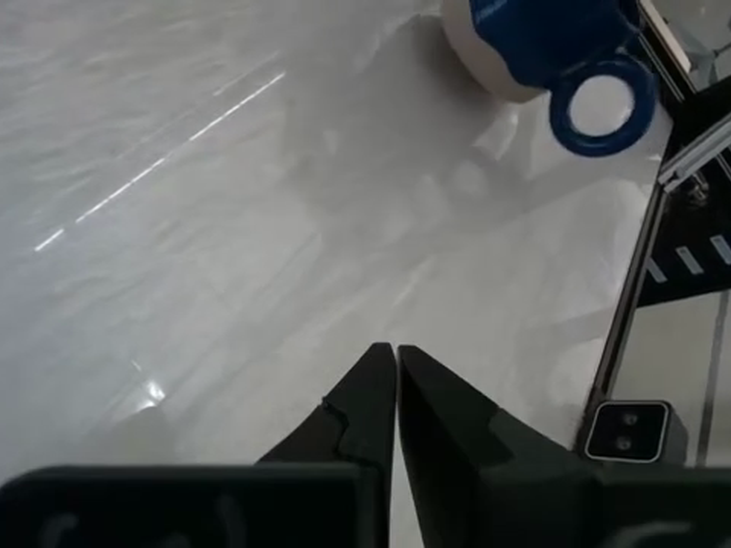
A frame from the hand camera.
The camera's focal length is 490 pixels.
What's the z-distance of pixel column 373, row 184 from the camera in cm? Reply in plain English.
From where the picture was taken, pixel column 373, row 184 is about 29.1 cm away.
I need to know: is pixel column 102, row 382 nearer the camera than pixel column 273, row 398 is? (yes/no)
yes
What distance separates pixel column 570, row 262 from the camera in cm? Reply in plain English.
From the lens, pixel column 570, row 262 is about 39.4 cm away.
I wonder if pixel column 687, row 92 is further away from the camera than pixel column 268, row 54. (yes/no)
yes
What's the 3D distance pixel column 273, row 398 to pixel column 570, row 262 in cm? Reply in plain English.
In the real scene, pixel column 273, row 398 and pixel column 570, row 262 are separated by 27.4 cm, point to point.
What depth would a depth sensor at the camera report for pixel column 341, row 353 in cm? Reply in plain English.
Measured from the camera, pixel column 341, row 353 is 25.1 cm away.
How far off is pixel column 687, row 92 from pixel column 373, row 184 in cm? Reply in plain English.
Between pixel column 373, row 184 and pixel column 687, row 92, the distance is 47.5 cm.
